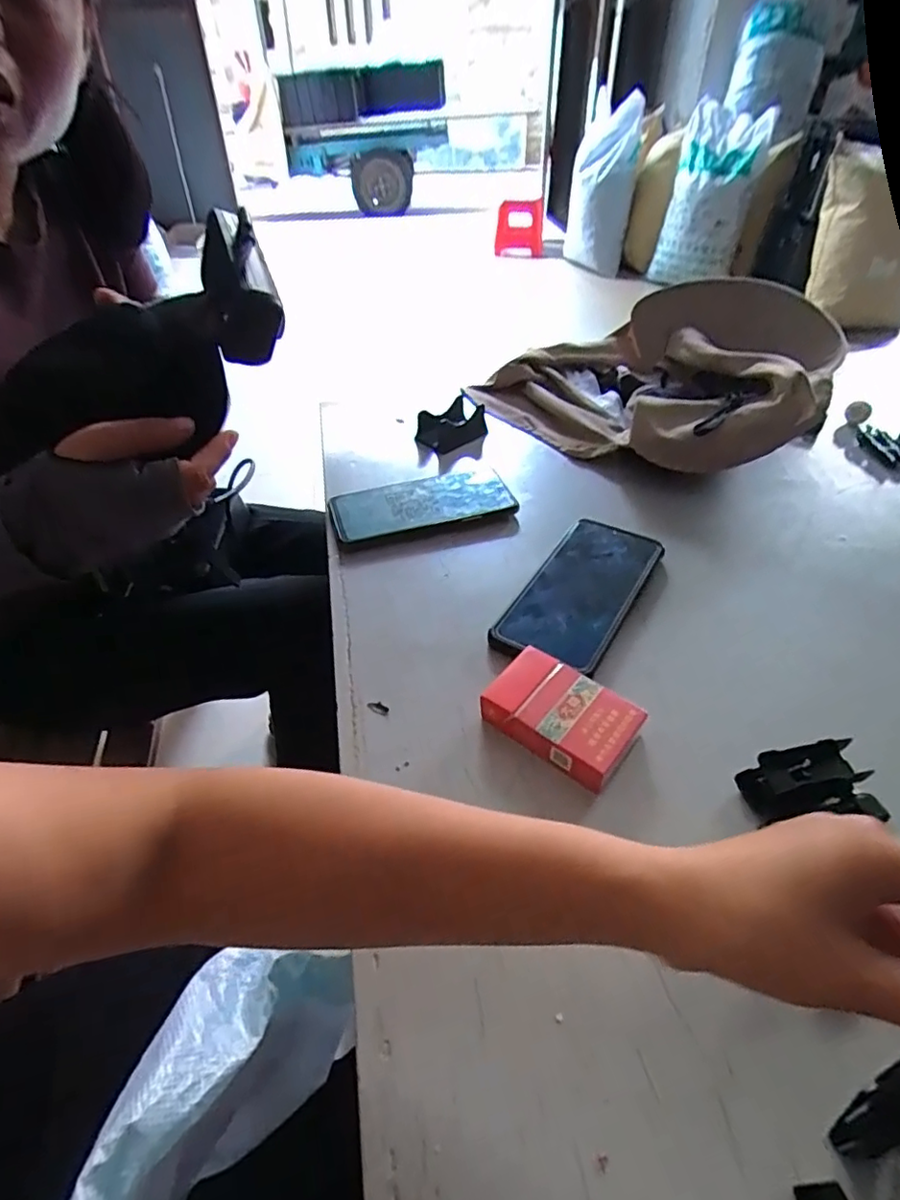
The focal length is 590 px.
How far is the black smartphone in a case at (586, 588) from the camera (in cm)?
45.9
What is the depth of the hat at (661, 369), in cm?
64.4
